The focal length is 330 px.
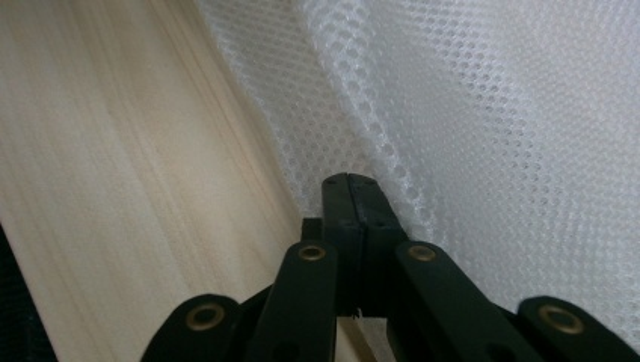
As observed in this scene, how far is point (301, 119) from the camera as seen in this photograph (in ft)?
0.334

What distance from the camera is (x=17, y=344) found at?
0.107 m

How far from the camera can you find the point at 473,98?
0.355 feet

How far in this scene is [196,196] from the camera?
0.113 m

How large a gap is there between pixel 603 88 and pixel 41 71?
0.200 m

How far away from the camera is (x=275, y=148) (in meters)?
0.115

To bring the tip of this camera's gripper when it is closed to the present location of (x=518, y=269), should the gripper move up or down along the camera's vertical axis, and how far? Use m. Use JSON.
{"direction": "down", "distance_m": 0.021}

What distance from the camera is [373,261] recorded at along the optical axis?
71 mm

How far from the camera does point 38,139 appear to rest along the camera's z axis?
0.113 m

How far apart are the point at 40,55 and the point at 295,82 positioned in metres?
0.097

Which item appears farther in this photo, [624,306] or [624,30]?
[624,30]

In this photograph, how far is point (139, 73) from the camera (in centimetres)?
12.0

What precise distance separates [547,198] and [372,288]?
71mm

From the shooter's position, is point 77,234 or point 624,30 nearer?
point 77,234

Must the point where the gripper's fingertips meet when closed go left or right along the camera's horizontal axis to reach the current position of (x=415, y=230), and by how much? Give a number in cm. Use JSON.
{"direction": "right", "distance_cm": 2.0}

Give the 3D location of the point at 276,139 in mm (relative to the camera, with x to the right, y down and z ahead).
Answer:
(-15, -14, 115)

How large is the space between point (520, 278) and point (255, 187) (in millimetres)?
89

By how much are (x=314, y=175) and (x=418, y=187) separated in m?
0.032

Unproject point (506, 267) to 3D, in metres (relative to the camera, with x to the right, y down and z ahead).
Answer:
(0.058, 0.027, 0.101)

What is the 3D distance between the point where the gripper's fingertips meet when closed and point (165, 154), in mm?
65

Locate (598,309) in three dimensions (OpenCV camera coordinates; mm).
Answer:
(85, 39, 99)

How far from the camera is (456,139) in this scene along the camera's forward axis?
0.106 metres

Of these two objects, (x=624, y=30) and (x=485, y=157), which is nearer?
(x=485, y=157)

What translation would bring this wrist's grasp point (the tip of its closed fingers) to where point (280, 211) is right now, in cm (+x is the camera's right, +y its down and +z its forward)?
(-2.2, 0.4, 0.1)
